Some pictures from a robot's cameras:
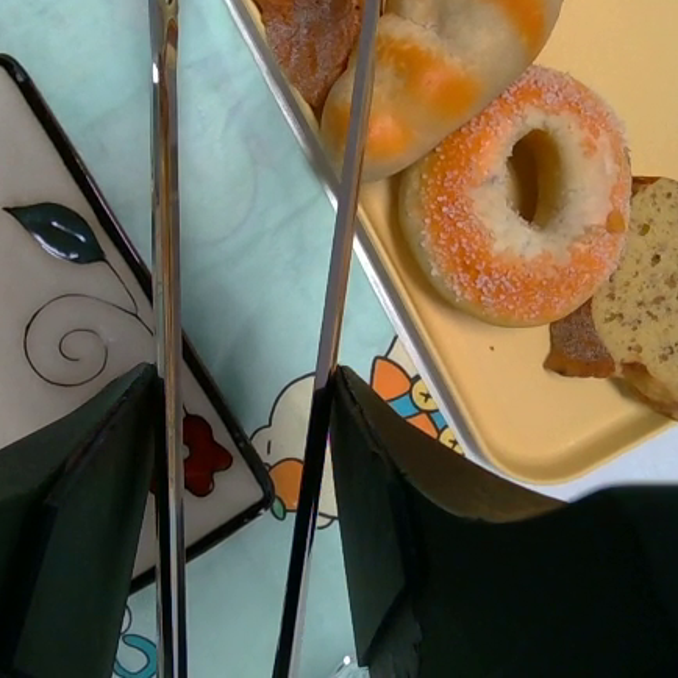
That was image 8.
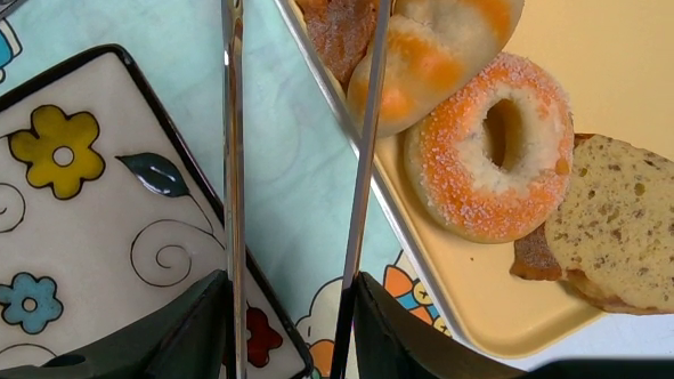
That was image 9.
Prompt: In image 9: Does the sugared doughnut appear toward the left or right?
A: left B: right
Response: B

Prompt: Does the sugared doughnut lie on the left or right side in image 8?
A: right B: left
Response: A

